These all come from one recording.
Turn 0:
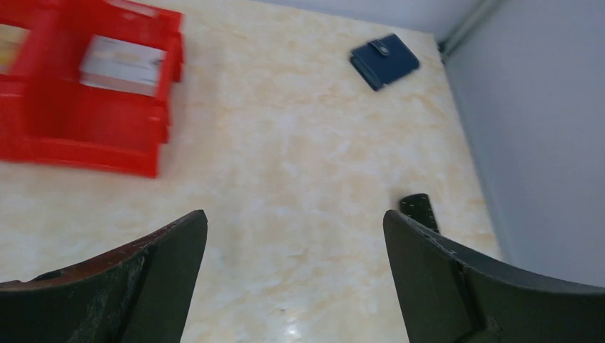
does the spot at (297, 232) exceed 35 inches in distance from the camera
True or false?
False
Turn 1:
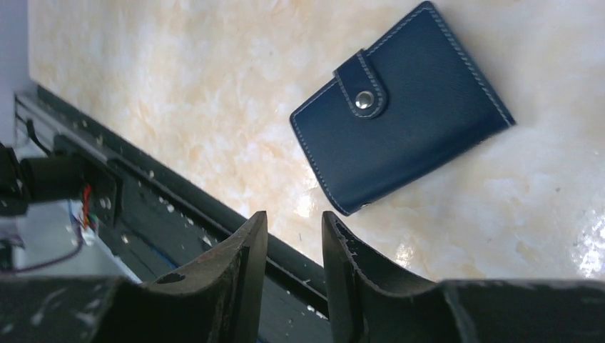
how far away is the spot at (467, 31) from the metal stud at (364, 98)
Around 2.4 inches, point to point.
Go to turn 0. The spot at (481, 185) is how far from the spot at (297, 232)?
Close to 12.6 inches.
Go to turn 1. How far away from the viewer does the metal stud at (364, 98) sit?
About 6.7 inches.
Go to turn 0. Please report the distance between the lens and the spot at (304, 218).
It's 14.6 inches away.
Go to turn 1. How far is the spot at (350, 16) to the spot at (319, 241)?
6.0 inches
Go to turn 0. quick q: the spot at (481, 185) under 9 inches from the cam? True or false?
False
